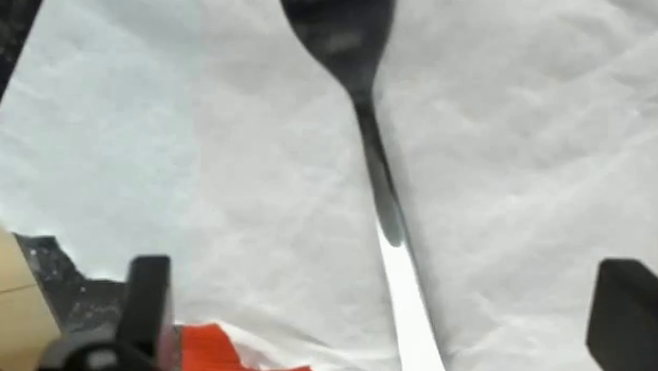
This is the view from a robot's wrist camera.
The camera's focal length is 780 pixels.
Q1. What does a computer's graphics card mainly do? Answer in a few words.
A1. Renders images for display

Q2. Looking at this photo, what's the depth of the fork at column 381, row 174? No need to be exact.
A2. 20 centimetres.

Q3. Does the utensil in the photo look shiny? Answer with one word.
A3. Yes

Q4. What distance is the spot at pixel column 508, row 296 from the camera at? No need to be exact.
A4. 22 centimetres.

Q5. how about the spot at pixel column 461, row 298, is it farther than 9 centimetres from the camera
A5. Yes.

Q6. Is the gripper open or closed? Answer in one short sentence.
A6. The gripper is open.

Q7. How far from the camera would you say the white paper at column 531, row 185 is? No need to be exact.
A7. 20 centimetres.

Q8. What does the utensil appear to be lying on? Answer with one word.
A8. Paper

